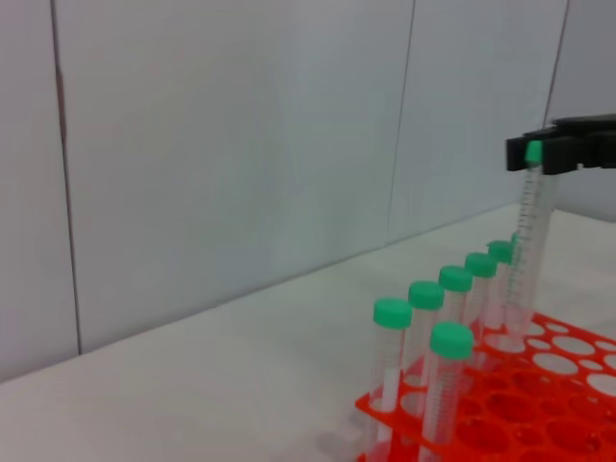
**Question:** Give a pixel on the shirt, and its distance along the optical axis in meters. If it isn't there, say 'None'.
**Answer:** None

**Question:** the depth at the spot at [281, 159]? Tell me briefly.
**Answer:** Roughly 0.575 metres.

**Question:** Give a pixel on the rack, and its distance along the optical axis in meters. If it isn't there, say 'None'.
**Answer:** [538, 386], 0.382 metres

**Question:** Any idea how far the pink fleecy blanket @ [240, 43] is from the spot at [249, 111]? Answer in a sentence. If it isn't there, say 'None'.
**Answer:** None

